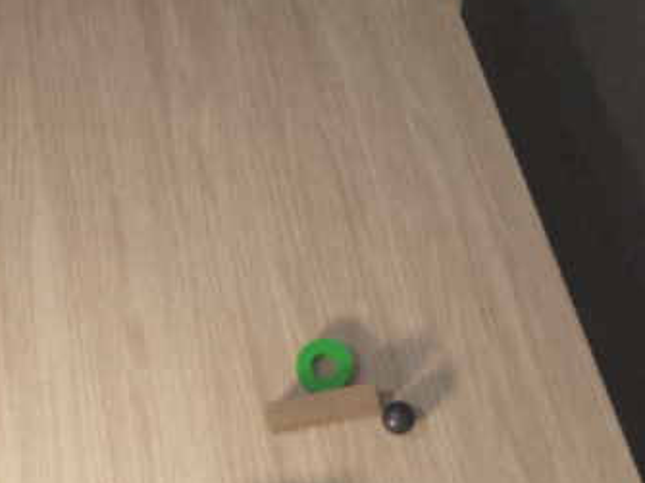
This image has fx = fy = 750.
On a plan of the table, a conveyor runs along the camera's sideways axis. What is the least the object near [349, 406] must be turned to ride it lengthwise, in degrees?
about 10 deg

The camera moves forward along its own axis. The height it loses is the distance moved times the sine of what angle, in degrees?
about 63 deg

